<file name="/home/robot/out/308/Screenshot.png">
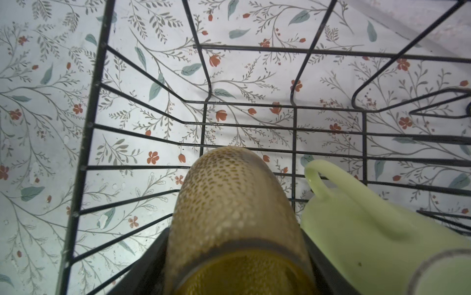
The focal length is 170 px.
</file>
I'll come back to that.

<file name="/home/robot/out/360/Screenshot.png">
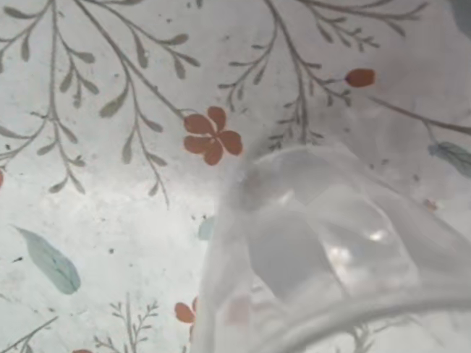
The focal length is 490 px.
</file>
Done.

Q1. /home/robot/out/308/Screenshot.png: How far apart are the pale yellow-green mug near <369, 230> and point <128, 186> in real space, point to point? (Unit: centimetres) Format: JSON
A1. {"result_cm": 25.1}

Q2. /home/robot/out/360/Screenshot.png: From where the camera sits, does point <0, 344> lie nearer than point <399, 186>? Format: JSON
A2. {"result": false}

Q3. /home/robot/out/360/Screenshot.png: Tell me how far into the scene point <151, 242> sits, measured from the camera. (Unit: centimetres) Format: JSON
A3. {"result_cm": 16.7}

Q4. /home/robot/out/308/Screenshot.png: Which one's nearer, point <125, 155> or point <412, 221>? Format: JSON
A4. {"result": "point <412, 221>"}

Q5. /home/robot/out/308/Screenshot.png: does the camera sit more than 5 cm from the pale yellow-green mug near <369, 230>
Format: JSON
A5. {"result": true}

